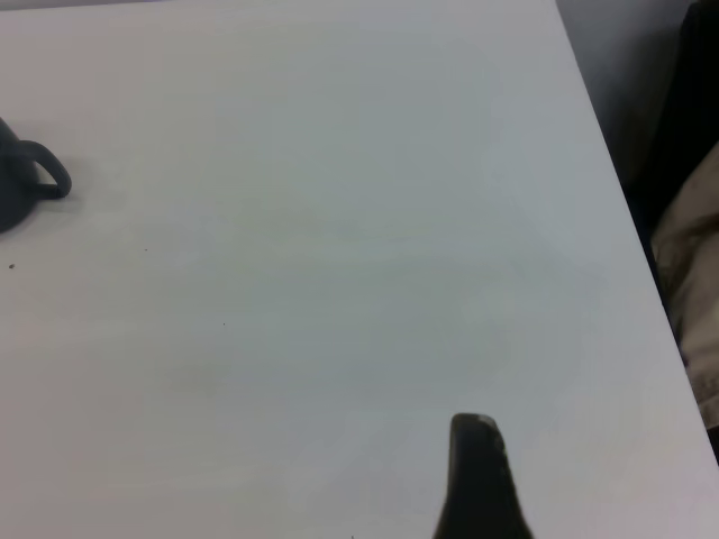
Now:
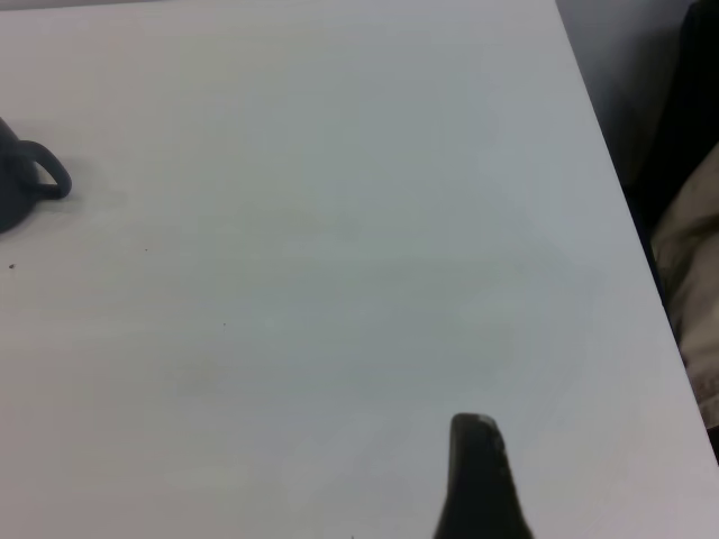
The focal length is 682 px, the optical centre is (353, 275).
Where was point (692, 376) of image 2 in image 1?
[692, 375]
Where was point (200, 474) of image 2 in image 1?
[200, 474]
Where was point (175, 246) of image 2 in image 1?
[175, 246]
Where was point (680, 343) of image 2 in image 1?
[680, 342]
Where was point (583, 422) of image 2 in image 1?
[583, 422]
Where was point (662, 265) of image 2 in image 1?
[662, 265]
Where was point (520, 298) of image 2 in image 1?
[520, 297]
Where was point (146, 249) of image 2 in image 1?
[146, 249]
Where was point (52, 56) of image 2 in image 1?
[51, 56]
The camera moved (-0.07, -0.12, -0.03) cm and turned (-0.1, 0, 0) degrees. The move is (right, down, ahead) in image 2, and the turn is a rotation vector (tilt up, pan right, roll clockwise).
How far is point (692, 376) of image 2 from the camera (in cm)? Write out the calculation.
Same point in image 1: (692, 375)
Lens distortion: small
Corrected for the turn = (692, 375) rotated by (0.1, 0, 0) degrees = (692, 374)
Disparity in y = 374 - 376 = -2 px, too small to triangulate
Estimated depth ≈ 62.0 cm
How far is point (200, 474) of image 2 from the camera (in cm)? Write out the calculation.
Same point in image 1: (200, 474)
Lens distortion: small
Corrected for the turn = (200, 474) rotated by (0.1, 0, 0) degrees = (200, 473)
Disparity in y = 473 - 474 = -1 px, too small to triangulate
Estimated depth ≈ 46.2 cm
